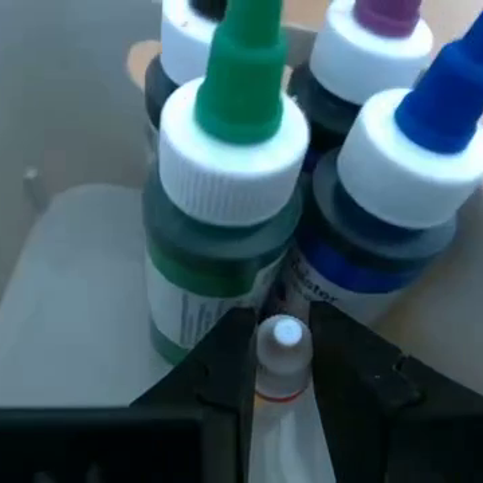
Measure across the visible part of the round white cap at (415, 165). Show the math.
Real size ≈ 2.6 cm
Opposite edges: (349, 133), (471, 192)
Size in pixels = √((471 - 349)² + (192 - 133)²) = 136 px
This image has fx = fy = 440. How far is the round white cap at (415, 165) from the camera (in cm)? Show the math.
Distance from the camera = focal length × real size / size in pixels = 440 × 2.6 / 136 = 8.4 cm
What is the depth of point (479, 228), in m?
0.103
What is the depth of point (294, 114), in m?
0.082
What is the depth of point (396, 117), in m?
0.085
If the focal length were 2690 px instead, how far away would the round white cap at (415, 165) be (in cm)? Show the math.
Distance from the camera = focal length × real size / size in pixels = 2690 × 2.6 / 136 = 51.4 cm
